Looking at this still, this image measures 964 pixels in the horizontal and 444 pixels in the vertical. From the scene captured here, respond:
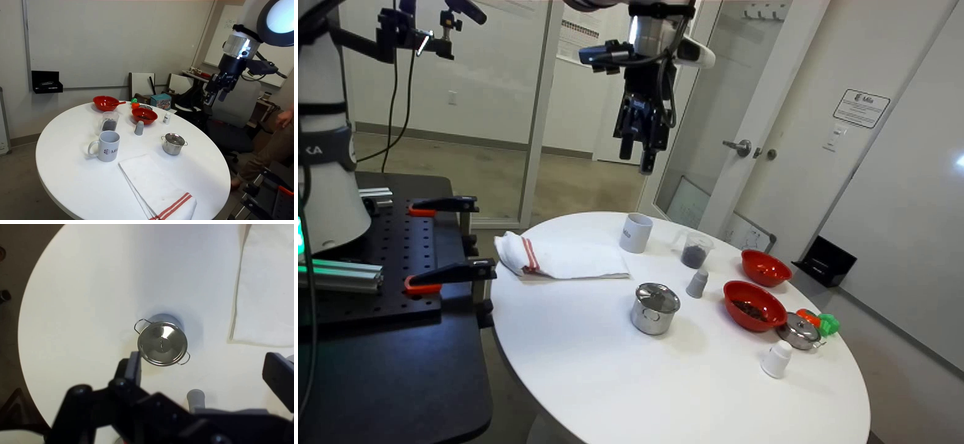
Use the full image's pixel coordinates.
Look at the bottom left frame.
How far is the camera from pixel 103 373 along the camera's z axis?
582mm

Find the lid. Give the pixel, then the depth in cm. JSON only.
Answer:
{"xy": [162, 353], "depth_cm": 44.4}

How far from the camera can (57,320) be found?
54.1 cm

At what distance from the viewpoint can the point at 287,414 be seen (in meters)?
0.551

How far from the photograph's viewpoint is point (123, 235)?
0.437m

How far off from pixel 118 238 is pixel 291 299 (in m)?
0.362

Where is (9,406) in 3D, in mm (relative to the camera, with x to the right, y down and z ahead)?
(-991, 526, 1679)

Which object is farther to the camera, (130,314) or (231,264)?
(130,314)

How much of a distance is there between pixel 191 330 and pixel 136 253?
0.199m

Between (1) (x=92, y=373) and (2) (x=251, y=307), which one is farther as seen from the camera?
(1) (x=92, y=373)

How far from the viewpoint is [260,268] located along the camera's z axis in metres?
0.418

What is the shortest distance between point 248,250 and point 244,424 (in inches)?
15.82

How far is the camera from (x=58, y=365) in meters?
0.597

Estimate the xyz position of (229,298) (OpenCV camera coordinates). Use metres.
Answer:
(0.169, -0.073, 0.453)

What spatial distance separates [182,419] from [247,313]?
1.402ft

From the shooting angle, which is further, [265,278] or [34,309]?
[34,309]

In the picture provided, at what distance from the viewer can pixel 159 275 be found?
1.498ft

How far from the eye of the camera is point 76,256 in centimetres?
47.0
